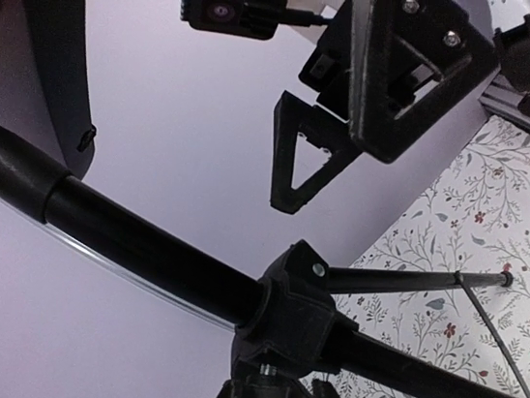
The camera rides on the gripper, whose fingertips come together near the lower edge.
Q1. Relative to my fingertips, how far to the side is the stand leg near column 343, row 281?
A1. Roughly 0.030 meters right for the stand leg near column 343, row 281.

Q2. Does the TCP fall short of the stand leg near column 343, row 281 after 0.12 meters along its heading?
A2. No

